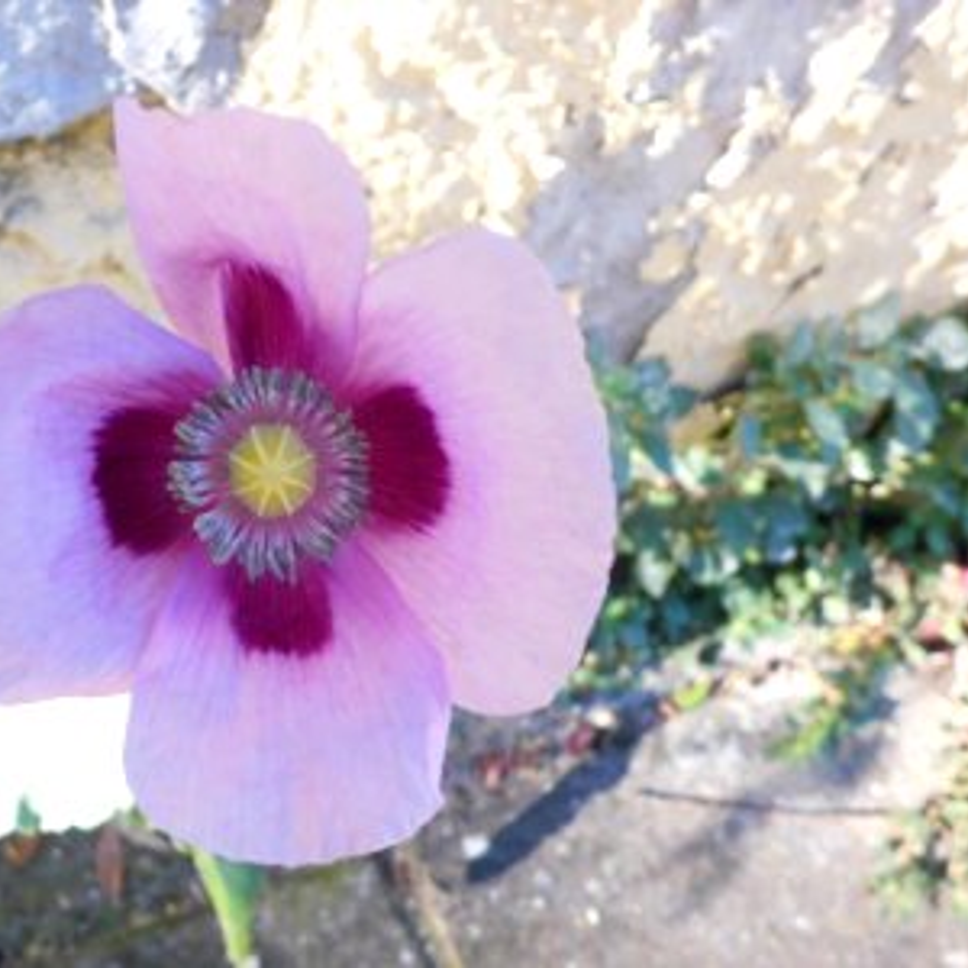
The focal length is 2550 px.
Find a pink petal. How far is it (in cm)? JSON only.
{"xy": [495, 463], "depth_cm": 32.3}
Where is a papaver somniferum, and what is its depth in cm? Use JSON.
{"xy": [269, 495], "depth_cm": 35.9}
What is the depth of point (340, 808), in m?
0.331
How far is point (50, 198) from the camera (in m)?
0.437
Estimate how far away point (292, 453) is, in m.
0.354
